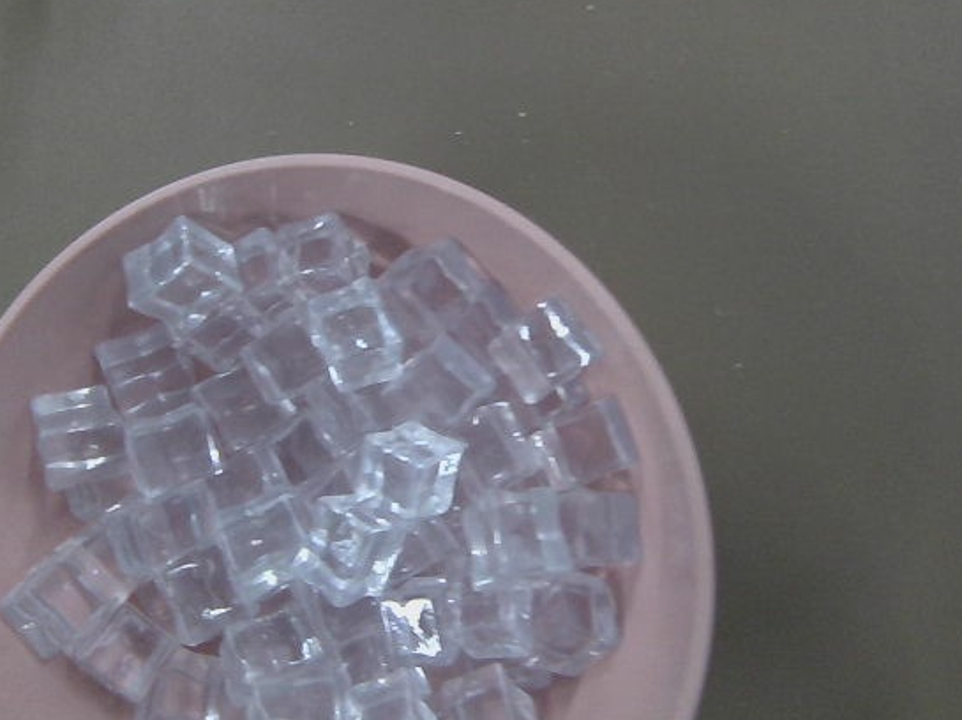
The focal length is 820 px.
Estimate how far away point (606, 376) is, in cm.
21.3
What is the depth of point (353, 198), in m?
0.223
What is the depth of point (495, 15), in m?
0.319
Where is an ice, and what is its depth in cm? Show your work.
Location: (78, 424)
Endpoints: (72, 390), (87, 480)
Size in the image = √((87 - 72)² + (480 - 390)²) = 91 px
Physical size ≈ 2.7 cm
Depth = focal length · physical size / size in the image = 820 · 2.7 / 91 = 24.3 cm
